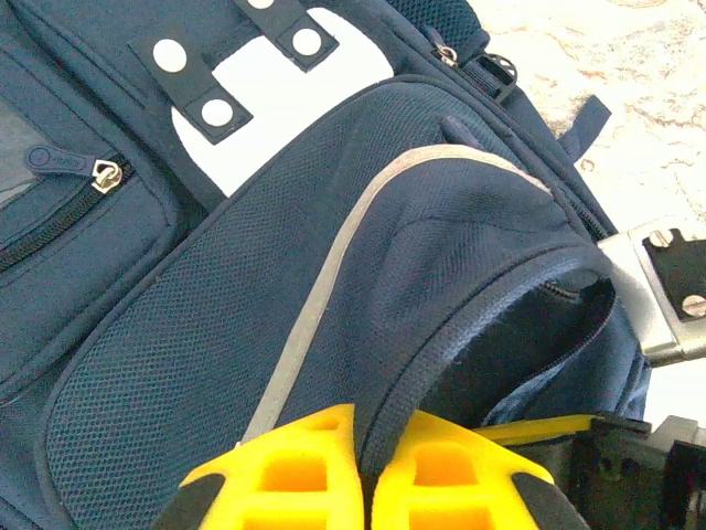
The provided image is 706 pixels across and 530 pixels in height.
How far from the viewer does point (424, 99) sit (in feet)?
0.582

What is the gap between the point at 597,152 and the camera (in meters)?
0.362

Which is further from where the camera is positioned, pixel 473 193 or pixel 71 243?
pixel 71 243

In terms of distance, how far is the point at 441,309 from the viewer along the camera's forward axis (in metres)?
0.075

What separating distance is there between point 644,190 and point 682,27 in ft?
0.649

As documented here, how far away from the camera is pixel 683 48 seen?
0.421 metres

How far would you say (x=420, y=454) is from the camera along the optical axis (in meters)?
0.070

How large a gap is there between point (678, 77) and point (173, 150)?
465 millimetres

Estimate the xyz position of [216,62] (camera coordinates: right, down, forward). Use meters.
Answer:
(-0.069, -0.098, 0.208)

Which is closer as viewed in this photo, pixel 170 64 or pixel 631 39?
pixel 170 64

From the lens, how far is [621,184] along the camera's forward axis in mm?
362

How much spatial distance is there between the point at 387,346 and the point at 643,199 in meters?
0.379

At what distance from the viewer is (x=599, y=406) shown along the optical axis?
18.2 cm

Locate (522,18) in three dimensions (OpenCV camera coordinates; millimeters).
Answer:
(141, -213, 368)

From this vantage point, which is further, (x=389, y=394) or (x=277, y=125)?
(x=277, y=125)

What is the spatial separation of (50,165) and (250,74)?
9.7 centimetres

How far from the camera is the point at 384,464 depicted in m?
0.066
